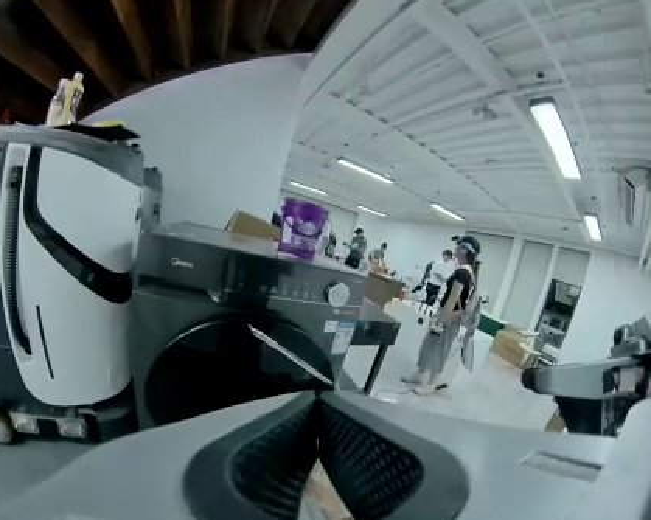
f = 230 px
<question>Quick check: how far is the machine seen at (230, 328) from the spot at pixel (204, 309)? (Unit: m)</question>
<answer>~0.08 m</answer>
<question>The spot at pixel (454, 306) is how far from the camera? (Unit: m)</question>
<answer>~1.99 m</answer>
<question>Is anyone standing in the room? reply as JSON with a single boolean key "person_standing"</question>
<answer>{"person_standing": true}</answer>
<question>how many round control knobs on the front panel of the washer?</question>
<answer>Just one</answer>
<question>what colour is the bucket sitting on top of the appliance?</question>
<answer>The bucket is purple.</answer>
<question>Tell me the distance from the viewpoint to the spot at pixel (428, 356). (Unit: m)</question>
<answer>~2.10 m</answer>
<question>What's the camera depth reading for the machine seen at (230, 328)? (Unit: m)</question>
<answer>~0.48 m</answer>
